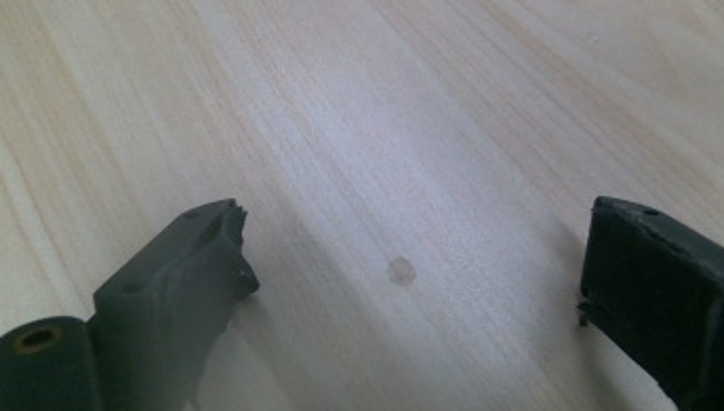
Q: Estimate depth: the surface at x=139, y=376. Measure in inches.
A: Around 2.5 in.
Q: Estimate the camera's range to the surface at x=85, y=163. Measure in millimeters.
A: I'd estimate 119 mm.
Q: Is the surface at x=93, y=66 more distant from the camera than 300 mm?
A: no
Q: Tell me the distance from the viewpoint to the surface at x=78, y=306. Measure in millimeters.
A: The depth is 106 mm.
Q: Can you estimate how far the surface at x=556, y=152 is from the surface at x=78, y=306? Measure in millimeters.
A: About 119 mm, straight-line.
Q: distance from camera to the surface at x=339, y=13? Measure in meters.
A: Close to 0.132 m.
